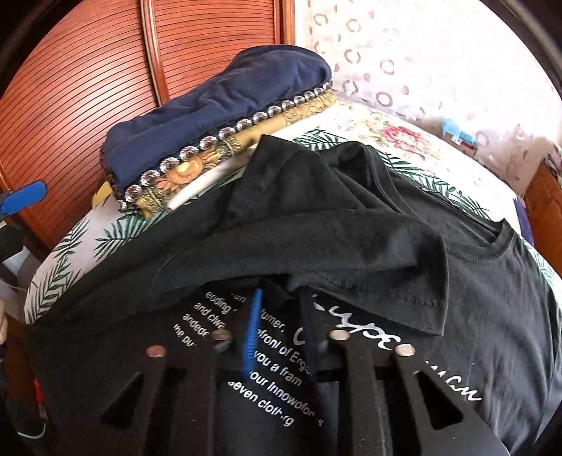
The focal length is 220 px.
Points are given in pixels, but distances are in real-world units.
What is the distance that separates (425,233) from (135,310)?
0.611 feet

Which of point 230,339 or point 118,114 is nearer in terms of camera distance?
point 230,339

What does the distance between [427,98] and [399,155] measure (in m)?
1.114

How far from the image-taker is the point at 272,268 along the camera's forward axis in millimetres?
112

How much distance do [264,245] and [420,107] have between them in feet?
5.906

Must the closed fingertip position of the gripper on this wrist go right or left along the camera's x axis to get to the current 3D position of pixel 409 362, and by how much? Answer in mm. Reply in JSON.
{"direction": "right", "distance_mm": 41}

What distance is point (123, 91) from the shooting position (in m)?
0.450

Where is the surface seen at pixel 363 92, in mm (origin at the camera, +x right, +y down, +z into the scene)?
(670, -1191, 1397)

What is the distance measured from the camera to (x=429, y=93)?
3.450 feet

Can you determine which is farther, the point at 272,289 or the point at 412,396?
the point at 272,289

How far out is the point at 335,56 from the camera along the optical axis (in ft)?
4.218

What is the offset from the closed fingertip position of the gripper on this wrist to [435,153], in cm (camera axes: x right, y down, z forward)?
(62.6, -38.8, 55.2)

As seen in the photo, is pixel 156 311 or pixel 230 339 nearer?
pixel 230 339

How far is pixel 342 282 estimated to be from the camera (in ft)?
0.386

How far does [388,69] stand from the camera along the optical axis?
3.689ft

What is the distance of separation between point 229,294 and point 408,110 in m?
1.838

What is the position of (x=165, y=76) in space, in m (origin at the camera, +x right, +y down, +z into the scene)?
(-0.393, -0.568, 0.528)

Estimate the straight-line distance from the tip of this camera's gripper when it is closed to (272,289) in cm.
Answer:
1.8

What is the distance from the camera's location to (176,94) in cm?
61.1

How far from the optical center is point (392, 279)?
0.402ft

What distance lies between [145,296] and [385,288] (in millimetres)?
141

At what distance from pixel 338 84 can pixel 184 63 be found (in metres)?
1.412

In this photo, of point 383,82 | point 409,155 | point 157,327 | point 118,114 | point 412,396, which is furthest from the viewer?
point 383,82

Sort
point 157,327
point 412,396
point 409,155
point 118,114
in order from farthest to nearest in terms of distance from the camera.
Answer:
point 409,155 > point 118,114 > point 157,327 > point 412,396

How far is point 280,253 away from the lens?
0.114m

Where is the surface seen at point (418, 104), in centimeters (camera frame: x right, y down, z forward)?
(103.3, -102.1, 117.2)

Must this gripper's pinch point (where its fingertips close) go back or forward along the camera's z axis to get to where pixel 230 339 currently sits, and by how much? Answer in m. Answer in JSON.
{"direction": "back", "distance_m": 0.058}
